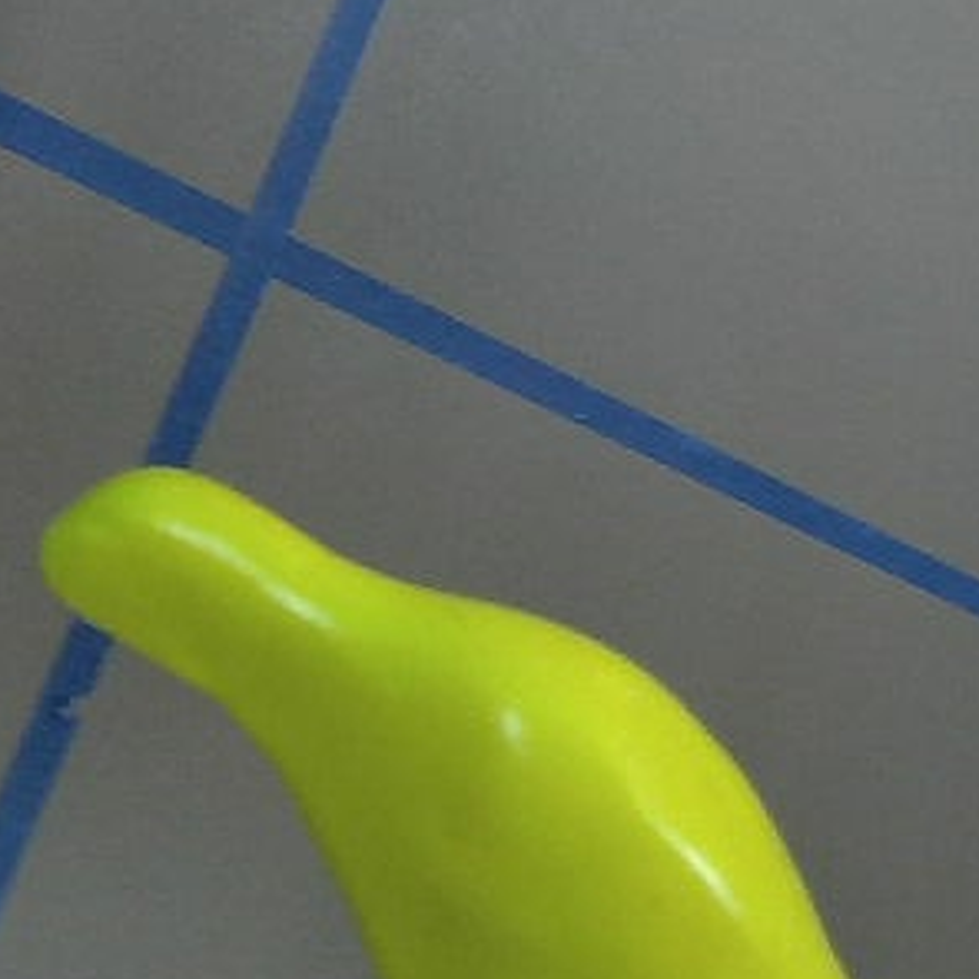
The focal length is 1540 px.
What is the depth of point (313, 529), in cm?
34.6
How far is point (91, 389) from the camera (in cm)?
31.9
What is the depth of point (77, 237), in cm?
31.6
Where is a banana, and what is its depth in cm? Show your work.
Pixel: (569, 884)
Opposite edges: (350, 897), (643, 674)
Apparent size = √((643 − 350)² + (897 − 674)²) = 368 px
Real size ≈ 4.2 cm
Distance = focal length × real size ÷ apparent size = 1540 × 4.2 ÷ 368 = 17.6 cm
